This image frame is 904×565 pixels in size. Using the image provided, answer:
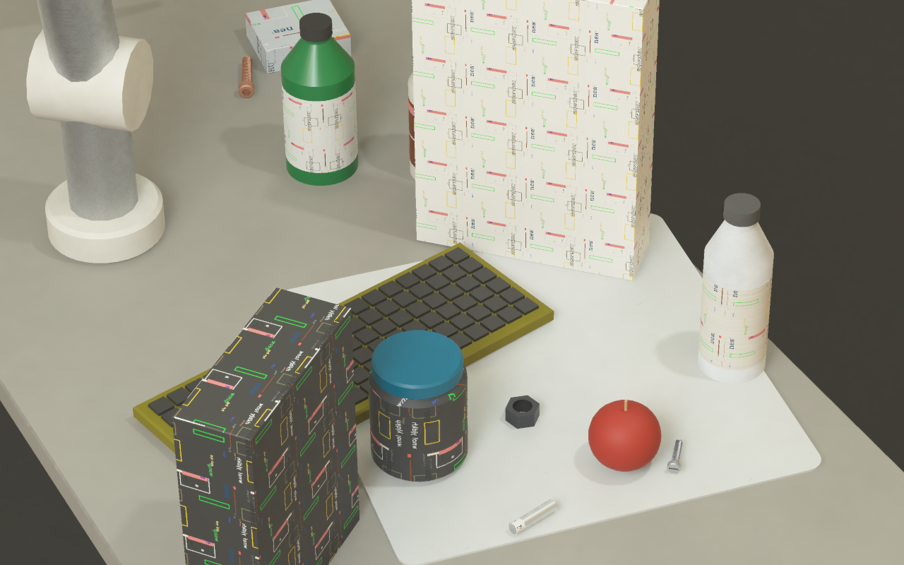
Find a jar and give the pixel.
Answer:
(418, 406)

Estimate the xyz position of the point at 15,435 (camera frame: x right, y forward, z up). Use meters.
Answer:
(-0.573, 3.662, -0.201)

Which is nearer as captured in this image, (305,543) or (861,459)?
(305,543)

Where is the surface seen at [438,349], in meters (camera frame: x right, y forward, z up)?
(-0.011, 2.266, -0.054)

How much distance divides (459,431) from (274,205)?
1.363 feet

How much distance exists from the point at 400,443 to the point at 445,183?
326mm

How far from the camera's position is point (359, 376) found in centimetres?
237.6

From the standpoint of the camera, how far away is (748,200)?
231.3 centimetres

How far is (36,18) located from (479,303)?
0.669 m

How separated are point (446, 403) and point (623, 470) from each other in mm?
160

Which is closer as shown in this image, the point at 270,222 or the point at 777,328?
the point at 270,222

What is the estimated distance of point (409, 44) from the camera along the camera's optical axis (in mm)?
2816

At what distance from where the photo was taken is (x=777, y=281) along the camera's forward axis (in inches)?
153.75

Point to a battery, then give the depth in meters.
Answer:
[532,517], 2.248 meters

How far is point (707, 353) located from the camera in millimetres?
2385

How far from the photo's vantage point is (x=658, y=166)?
13.532ft

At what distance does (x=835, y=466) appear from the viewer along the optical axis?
90.93 inches

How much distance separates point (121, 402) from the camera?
2382 mm

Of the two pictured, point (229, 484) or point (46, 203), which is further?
point (46, 203)
